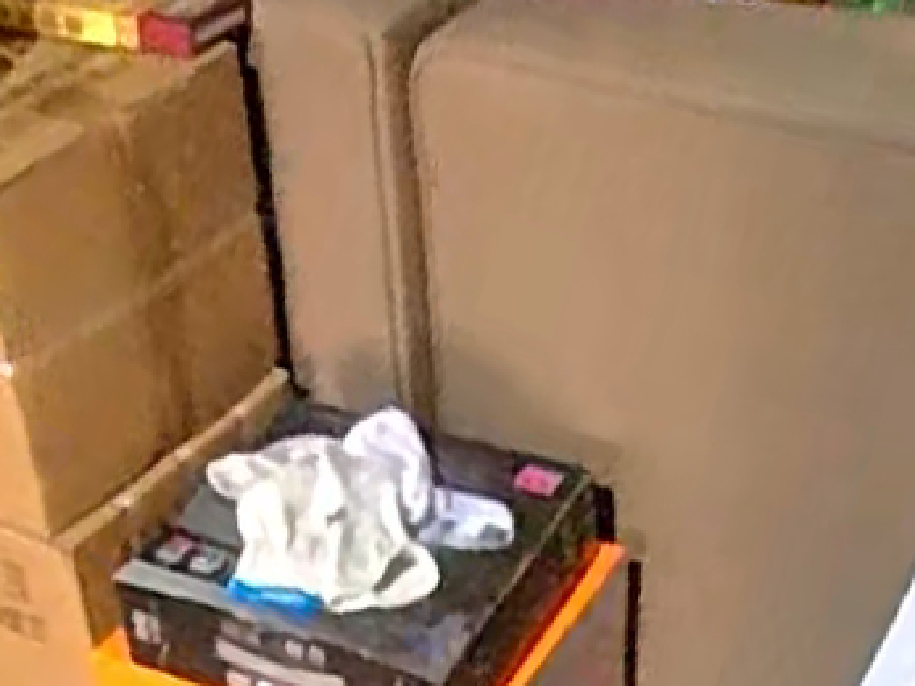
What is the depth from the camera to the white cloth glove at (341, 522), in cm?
132.9
